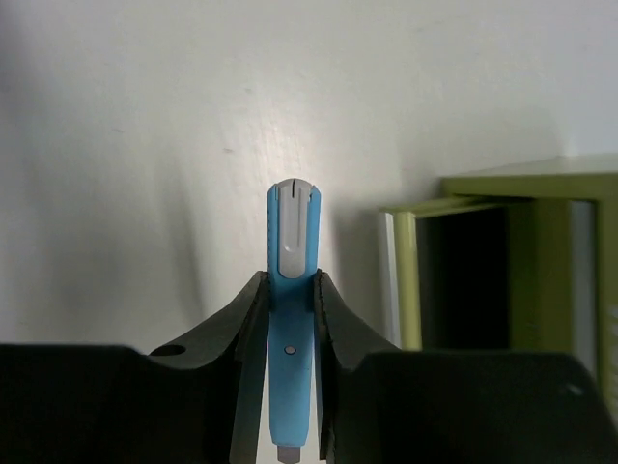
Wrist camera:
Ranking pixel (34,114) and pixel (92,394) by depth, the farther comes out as pixel (34,114).
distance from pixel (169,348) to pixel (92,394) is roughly 4.5 centimeters
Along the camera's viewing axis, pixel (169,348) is 7.4 centimeters out.
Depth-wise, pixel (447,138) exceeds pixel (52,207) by 8.2 centimeters.
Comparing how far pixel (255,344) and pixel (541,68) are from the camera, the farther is pixel (541,68).
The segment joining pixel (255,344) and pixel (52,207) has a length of 24.9 centimeters.
